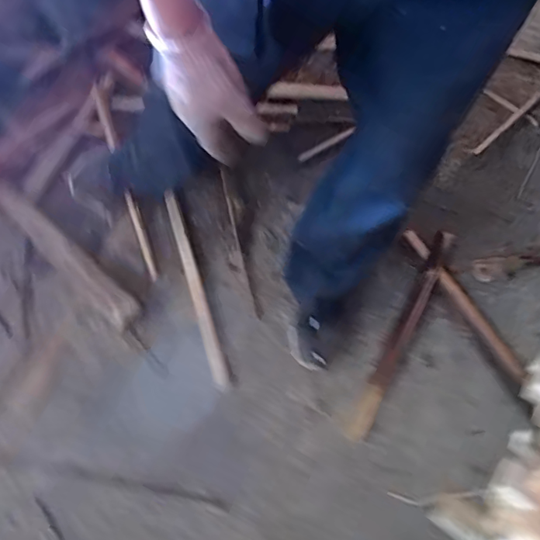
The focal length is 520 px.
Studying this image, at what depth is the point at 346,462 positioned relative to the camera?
38.21 inches

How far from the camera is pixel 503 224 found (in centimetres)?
119.5

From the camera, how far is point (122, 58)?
4.449 ft

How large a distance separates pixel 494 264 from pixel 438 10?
76.0 centimetres

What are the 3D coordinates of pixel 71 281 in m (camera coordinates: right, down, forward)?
(-0.413, 0.023, 1.108)

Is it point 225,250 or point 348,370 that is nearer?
point 348,370

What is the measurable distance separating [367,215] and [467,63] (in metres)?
0.25

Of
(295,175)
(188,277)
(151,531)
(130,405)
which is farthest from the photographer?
(295,175)

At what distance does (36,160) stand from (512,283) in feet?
3.69

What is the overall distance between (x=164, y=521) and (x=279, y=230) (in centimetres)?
63.3

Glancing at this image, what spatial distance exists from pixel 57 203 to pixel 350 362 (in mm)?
738

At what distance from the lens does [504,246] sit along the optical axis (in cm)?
117.9

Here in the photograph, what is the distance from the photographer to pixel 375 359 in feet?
3.48

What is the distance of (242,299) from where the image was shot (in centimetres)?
112.7

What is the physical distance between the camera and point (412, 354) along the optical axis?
1.07 m

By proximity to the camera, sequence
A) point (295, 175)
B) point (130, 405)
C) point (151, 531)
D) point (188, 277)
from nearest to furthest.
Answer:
point (151, 531)
point (130, 405)
point (188, 277)
point (295, 175)

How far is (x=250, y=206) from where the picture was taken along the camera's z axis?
1.23 m

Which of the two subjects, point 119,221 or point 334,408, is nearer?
point 334,408

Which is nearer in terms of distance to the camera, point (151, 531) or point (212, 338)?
point (151, 531)

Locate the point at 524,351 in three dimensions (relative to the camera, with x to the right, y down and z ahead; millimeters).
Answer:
(541, 172, 1082)

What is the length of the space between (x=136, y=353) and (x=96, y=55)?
2.638 ft

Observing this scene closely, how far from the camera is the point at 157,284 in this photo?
110.8 centimetres

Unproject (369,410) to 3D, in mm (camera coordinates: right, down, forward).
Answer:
(197, 274, 1022)
